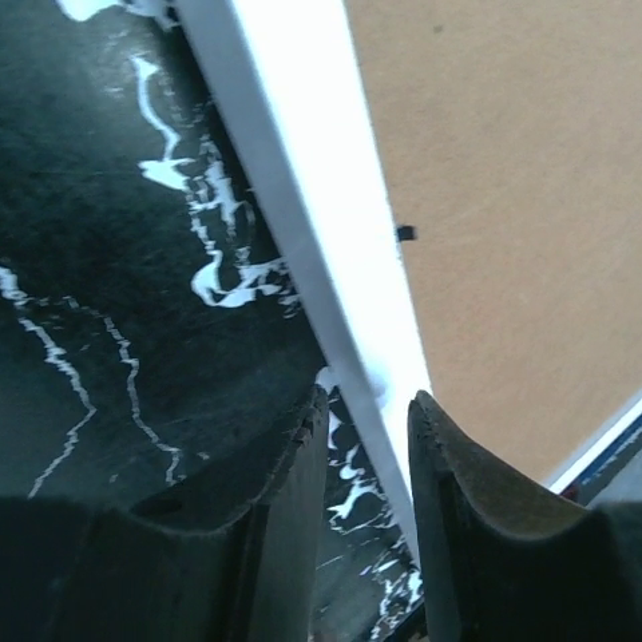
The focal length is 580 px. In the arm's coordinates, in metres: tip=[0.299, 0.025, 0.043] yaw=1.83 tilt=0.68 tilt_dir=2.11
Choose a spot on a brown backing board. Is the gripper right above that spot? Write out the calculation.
Brown backing board: pixel (623, 143)
Where the gripper would land: (332, 364)
Error right in the picture ≈ 0.102 m
Error up in the picture ≈ 0.040 m
Picture right, in the arm's axes = (cos(yaw), sin(yaw)) = (cos(1.83), sin(1.83)) = (-0.256, 0.967)
Picture up, in the arm's axes = (-sin(yaw), cos(yaw)) = (-0.967, -0.256)
Move = error right × picture right + error up × picture up = 0.102 × (-0.256, 0.967) + 0.040 × (-0.967, -0.256) = (-0.065, 0.088) m
New position = tip + move = (0.299, 0.025) + (-0.065, 0.088) = (0.234, 0.113) m
Distance to move = √((-0.065)² + 0.088²) = 0.109 m
Lined up (within 0.02 m)? 0.109 ≥ 0.02, so no
